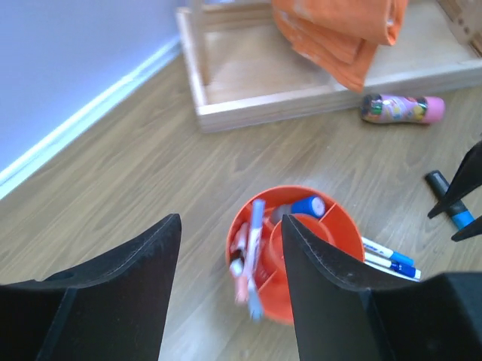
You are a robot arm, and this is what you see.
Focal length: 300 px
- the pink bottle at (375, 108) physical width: 39mm.
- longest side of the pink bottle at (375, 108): 131mm.
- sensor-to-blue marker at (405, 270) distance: 394mm.
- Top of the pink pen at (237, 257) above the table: 118mm.
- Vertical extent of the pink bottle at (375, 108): 45mm.
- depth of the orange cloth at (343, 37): 384mm.
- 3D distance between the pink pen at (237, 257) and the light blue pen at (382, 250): 225mm.
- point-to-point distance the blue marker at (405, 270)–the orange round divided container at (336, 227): 131mm.
